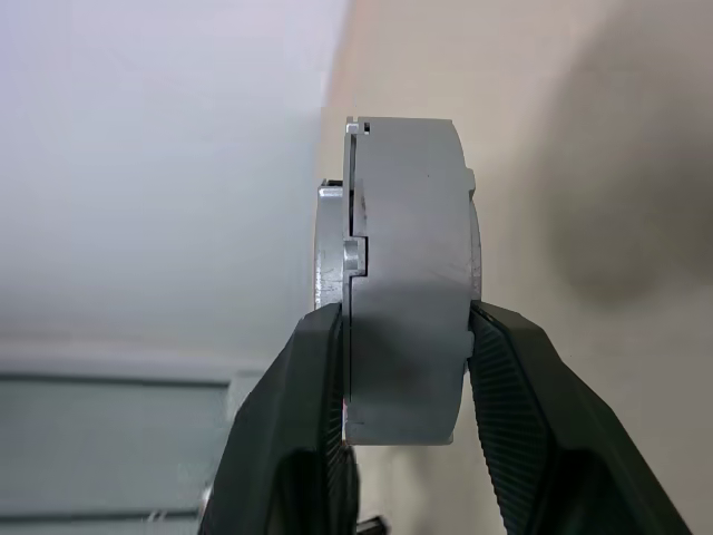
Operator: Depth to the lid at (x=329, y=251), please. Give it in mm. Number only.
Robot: 99
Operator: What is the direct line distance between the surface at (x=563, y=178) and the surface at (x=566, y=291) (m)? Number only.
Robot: 0.047
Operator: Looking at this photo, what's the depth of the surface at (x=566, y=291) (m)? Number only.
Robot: 0.175
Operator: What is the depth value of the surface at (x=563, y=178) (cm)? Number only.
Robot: 18.3
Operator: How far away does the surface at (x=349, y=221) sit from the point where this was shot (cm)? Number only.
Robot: 9.3
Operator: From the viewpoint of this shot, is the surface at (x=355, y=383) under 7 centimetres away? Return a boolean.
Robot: False
